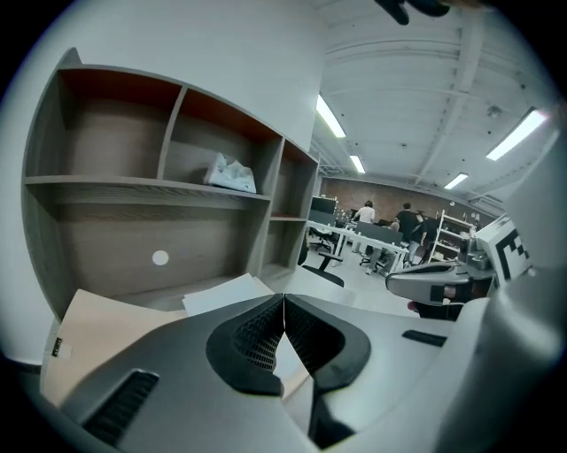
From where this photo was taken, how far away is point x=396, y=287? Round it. I'd say 13 cm.
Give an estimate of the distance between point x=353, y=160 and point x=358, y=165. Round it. My estimate is 36 cm.
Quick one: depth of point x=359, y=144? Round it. It's 274 cm away.
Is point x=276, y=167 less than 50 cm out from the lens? Yep.
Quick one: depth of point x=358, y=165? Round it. Around 333 cm.
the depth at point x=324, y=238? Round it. I'd estimate 343 cm.
